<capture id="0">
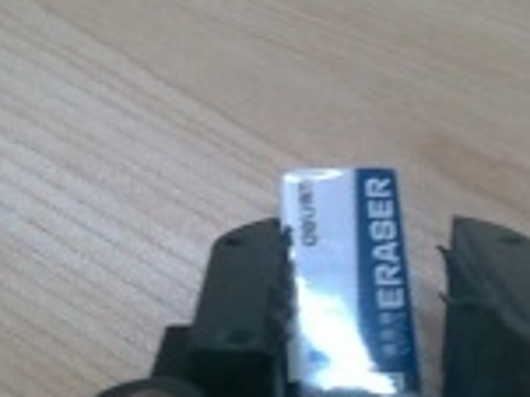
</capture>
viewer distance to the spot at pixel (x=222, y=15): 5.5 inches
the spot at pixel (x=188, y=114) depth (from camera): 5.1 inches
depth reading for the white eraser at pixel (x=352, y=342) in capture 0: 3.4 inches
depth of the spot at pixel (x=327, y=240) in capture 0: 3.7 inches
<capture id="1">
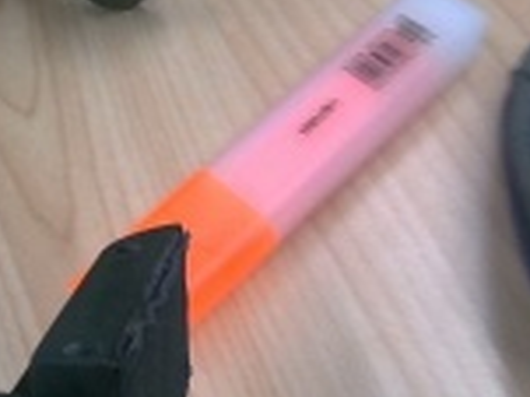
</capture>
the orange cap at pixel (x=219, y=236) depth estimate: 6.4 inches
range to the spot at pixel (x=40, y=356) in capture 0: 4.5 inches
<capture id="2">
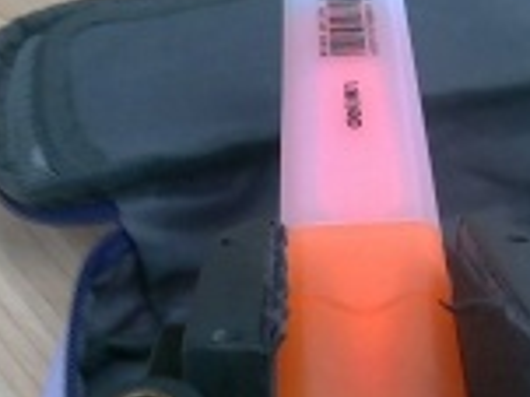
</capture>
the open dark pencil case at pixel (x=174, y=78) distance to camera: 8.8 inches
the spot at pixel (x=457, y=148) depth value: 8.3 inches
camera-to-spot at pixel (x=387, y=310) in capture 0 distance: 3.5 inches
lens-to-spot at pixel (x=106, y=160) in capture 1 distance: 7.6 inches
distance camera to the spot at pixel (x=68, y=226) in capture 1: 7.2 inches
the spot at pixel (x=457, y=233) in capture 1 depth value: 6.8 inches
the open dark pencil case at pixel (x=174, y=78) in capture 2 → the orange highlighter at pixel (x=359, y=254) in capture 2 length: 5.3 inches
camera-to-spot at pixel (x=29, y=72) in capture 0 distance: 5.3 inches
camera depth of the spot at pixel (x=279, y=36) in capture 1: 8.2 inches
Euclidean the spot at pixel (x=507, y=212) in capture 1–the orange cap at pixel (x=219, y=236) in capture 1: 2.7 inches
